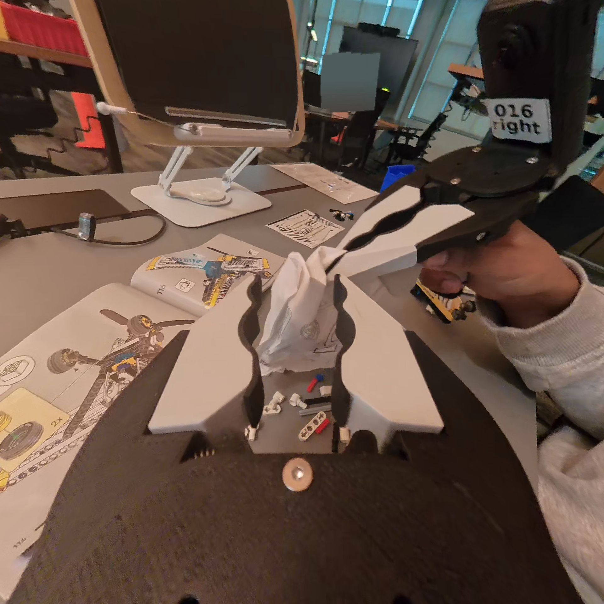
Q: distance camera point 59,285
Measure in cm.
A: 26.8 centimetres
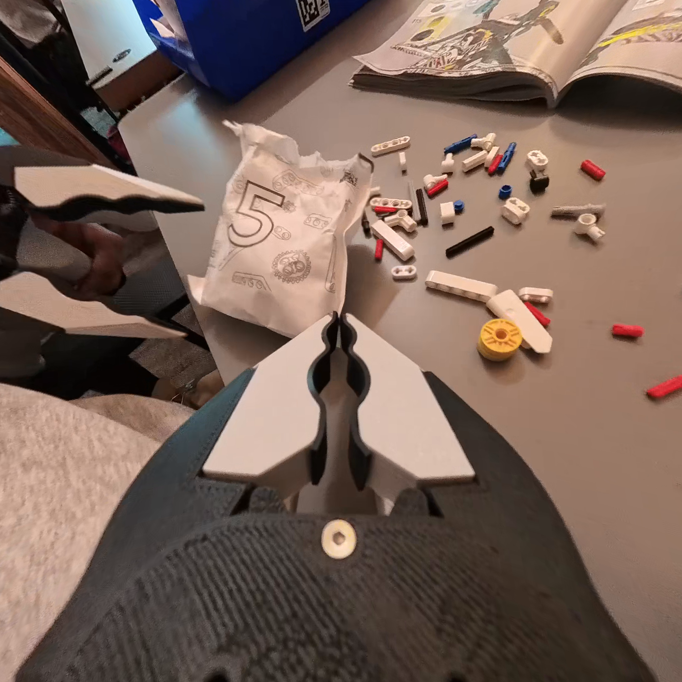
Q: distance camera point 43,142
Measure in cm.
A: 120.5 centimetres
